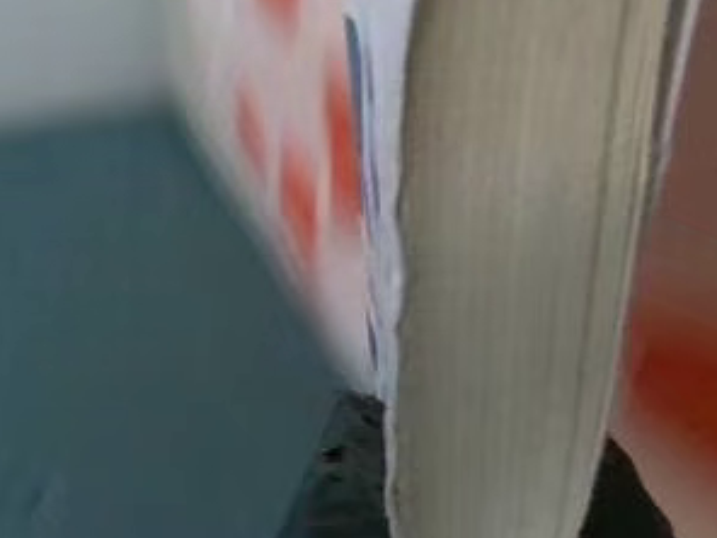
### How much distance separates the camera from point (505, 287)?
Approx. 6.2 centimetres

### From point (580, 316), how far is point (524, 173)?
Approx. 1.0 centimetres

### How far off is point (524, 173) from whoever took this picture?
Approx. 6.1 centimetres

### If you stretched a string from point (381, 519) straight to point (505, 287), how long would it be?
Approx. 2.3 centimetres

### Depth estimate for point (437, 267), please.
Approx. 6.2 centimetres

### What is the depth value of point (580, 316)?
Approx. 6.3 centimetres

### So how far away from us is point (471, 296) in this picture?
Approx. 6.2 centimetres

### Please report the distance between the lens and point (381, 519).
Approx. 7.5 centimetres

